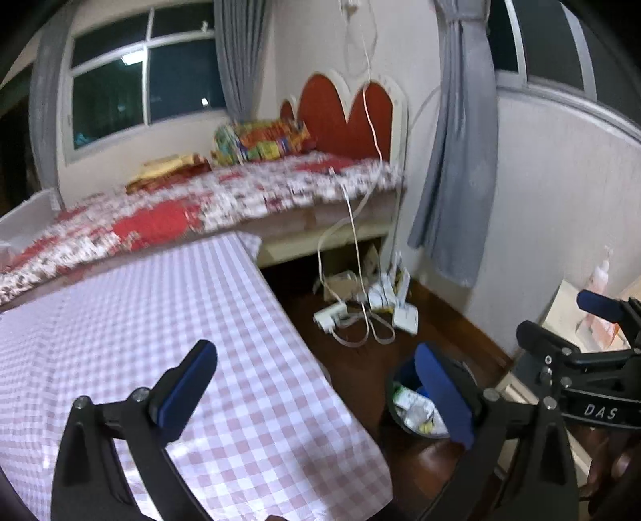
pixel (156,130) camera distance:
153.2 centimetres.
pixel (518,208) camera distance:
55.3 centimetres.
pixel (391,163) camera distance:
95.1 centimetres.
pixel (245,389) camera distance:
28.2 centimetres.
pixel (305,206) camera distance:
79.6 centimetres.
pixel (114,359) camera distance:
30.2 centimetres.
